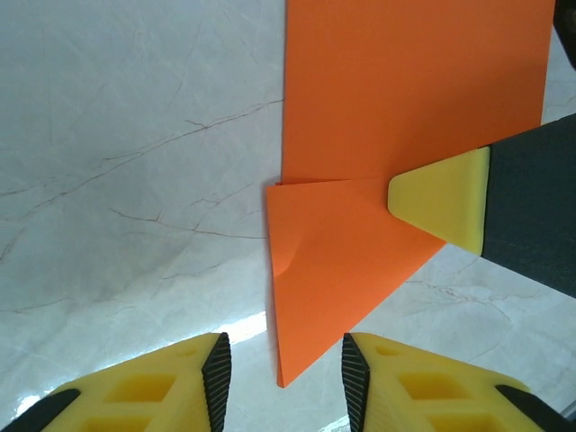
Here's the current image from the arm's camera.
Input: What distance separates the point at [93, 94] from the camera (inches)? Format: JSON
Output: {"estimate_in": 4.6}
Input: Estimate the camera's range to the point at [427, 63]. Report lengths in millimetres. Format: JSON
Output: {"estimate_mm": 180}
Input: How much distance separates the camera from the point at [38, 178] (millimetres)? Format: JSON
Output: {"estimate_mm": 112}
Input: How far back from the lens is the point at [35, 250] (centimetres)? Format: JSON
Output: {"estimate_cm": 11.4}
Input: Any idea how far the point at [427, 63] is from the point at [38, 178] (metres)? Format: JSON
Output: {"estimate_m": 0.180}
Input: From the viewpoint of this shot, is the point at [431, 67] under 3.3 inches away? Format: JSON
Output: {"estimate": false}
